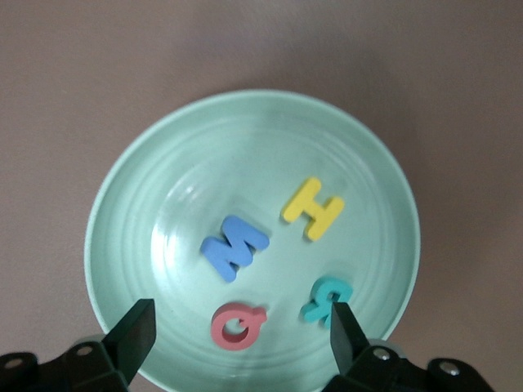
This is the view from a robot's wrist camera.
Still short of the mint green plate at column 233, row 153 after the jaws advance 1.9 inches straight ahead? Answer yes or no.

No.

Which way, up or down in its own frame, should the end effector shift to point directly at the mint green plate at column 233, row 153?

Up.

